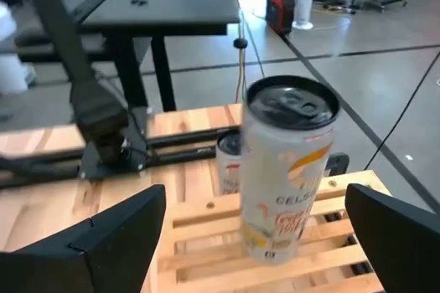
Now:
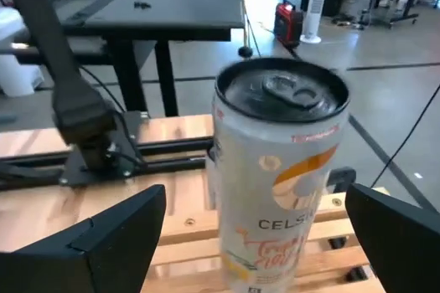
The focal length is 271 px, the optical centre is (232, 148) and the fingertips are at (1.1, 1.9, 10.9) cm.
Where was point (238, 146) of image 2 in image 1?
[263, 145]
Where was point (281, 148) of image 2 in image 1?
[293, 147]
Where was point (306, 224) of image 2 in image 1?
[310, 200]
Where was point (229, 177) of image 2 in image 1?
[255, 167]
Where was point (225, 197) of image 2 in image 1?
[249, 182]
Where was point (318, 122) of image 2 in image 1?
[319, 128]
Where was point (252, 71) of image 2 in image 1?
[269, 87]
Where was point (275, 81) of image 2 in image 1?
[287, 97]
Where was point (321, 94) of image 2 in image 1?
[320, 105]
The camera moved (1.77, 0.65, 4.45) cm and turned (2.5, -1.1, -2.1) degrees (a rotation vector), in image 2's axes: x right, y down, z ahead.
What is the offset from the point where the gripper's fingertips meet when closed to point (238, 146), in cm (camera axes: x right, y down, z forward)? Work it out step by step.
Match in image 1: (263, 145)
Lens distortion: small
Without the rotation = (263, 145) rotated by (-2.5, 1.1, 2.1) degrees = (268, 158)
Shift in x = 268 - 238 = 30 px
Pixels from centre = 268 - 232 = 36 px
Depth = (focal length * move right - pixels from centre * move ahead) / shift = (271 * 1.77 - 36 * 4.45) / 30 = (479.67 - 160.2) / 30 = 319.47 / 30 = 10.6 cm
Right of the camera = (x - centre x) * depth / focal length = (238 - 232) * 10.6 / 271 = 0.2 cm
Down from the camera = (y - centre y) * depth / focal length = (146 - 148) * 10.6 / 271 = -0.1 cm
From the fingertips = (right, down, depth) - fingertips = (0.2, -0.1, 10.6) - (1.1, 1.9, 10.9) = (-0.9, -2.0, -0.3) cm
If I closed now, would that point be between the fingertips? no
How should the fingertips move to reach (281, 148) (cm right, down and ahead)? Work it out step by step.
Match in image 1: (293, 147)
Lens distortion: small
Without the rotation = (293, 147) rotated by (-2.5, 1.1, 2.1) degrees = (298, 161)
Shift in x = 298 - 281 = 17 px
Pixels from centre = 298 - 232 = 66 px
Depth = (focal length * move right - pixels from centre * move ahead) / shift = (271 * 1.77 - 66 * 4.45) / 17 = (479.67 - 293.7) / 17 = 185.97 / 17 = 10.9 cm
Right of the camera = (x - centre x) * depth / focal length = (281 - 232) * 10.9 / 271 = 2.0 cm
Down from the camera = (y - centre y) * depth / focal length = (148 - 148) * 10.9 / 271 = 0.0 cm
From the fingertips = (right, down, depth) - fingertips = (2.0, 0.0, 10.9) - (1.1, 1.9, 10.9) = (0.9, -1.9, 0.0) cm
If I closed now, would that point be between the fingertips? maybe
